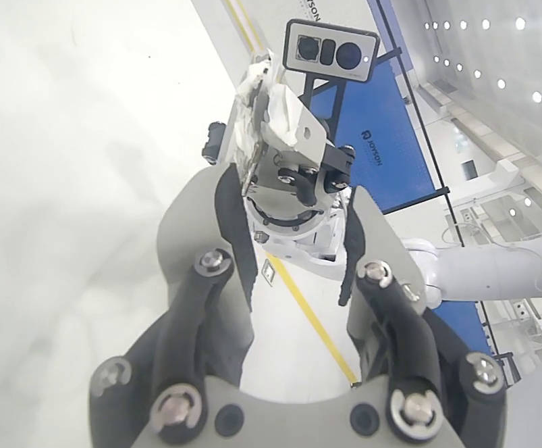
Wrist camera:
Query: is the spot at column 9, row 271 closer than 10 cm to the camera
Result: Nope.
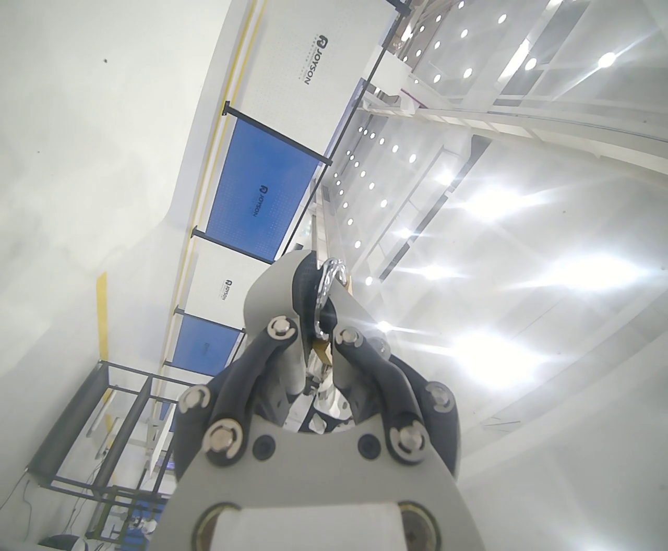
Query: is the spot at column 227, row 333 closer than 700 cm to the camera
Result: Yep.
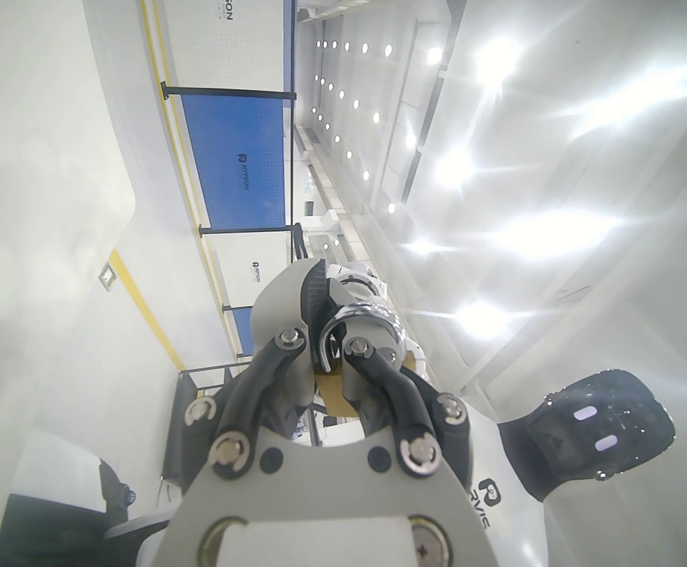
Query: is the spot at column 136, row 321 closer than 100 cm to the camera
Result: Nope.
